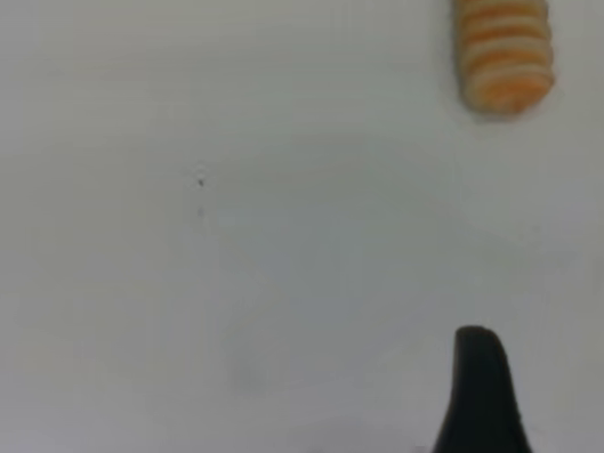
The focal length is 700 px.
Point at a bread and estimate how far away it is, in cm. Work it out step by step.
Pixel: (502, 21)
Edge pixels: (453, 26), (549, 26)
Span in pixels = 549 - 453 = 96 px
Physical span ≈ 6.6 cm
Depth = focal length · physical span / span in pixels = 700 · 6.6 / 96 = 48.1 cm
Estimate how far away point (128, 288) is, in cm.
44.0
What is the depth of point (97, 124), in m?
0.479
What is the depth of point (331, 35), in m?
0.509
